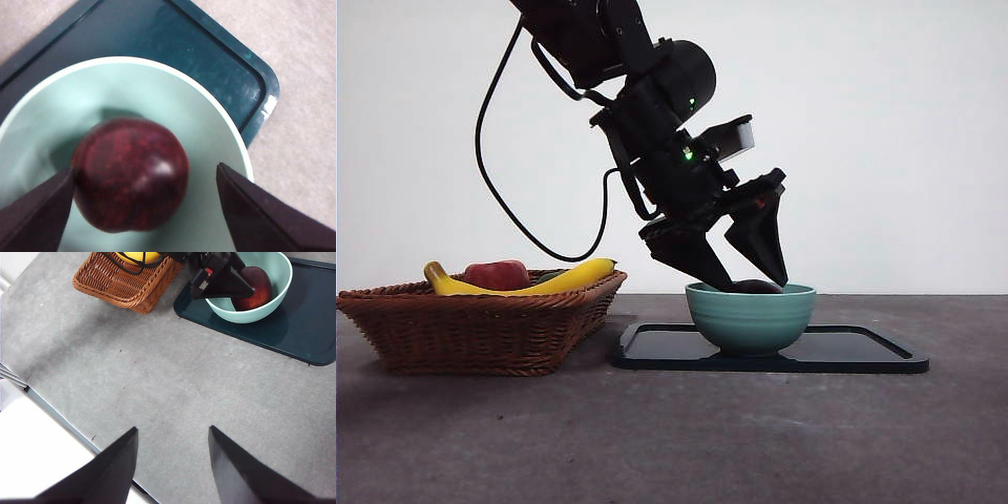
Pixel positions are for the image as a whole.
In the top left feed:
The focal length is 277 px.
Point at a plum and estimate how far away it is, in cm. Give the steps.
Location: (129, 173)
Edges: (126, 117), (134, 230)
Size in pixels = sqrt((134 - 126)^2 + (230 - 117)^2) = 113 px
True size: about 5.2 cm
Distance = focal length * true size / size in pixels = 277 * 5.2 / 113 = 12.7 cm
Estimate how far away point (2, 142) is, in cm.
12.3
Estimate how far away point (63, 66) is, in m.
0.20
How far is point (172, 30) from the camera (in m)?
0.22
